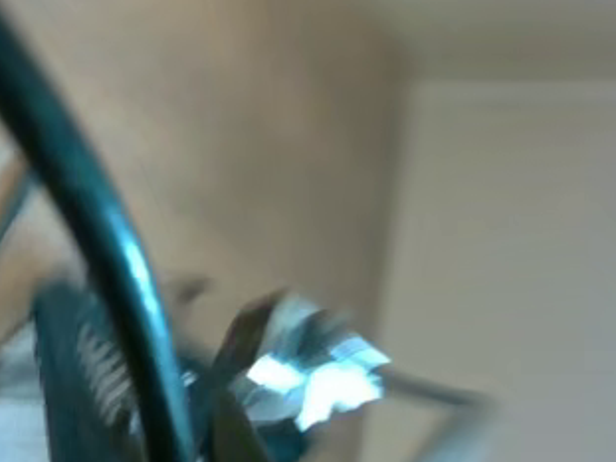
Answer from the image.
<question>What's the range from the camera to the spot at (222, 357)? (Unit: inches) Round it. Leave out the unit.</question>
<answer>10</answer>
<question>What's the range from the camera to the spot at (14, 205)? (Unit: inches) Round it. Leave out the unit.</question>
<answer>10</answer>
<question>What's the range from the camera to the spot at (517, 56)? (Unit: inches) Round it. Leave out the unit.</question>
<answer>30</answer>
<question>What's the range from the camera to the spot at (300, 234)? (Unit: inches) Round it. Leave out the unit.</question>
<answer>21</answer>
<question>What's the range from the camera to the spot at (494, 379)? (Unit: inches) Round it. Leave out the unit.</question>
<answer>30</answer>
<question>What's the range from the camera to the spot at (139, 149)? (Unit: inches) Round it. Leave out the unit.</question>
<answer>13</answer>
